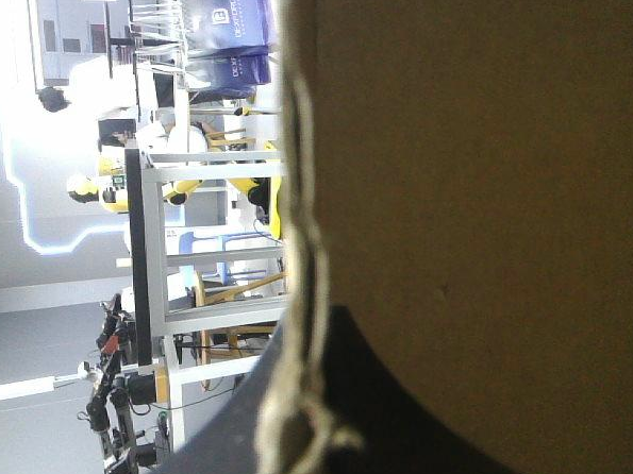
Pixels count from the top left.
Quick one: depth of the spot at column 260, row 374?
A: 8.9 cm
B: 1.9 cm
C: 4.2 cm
A: 8.9 cm
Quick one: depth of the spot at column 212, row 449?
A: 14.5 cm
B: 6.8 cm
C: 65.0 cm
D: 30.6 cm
B: 6.8 cm
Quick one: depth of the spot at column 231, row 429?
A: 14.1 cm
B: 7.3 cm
B: 7.3 cm
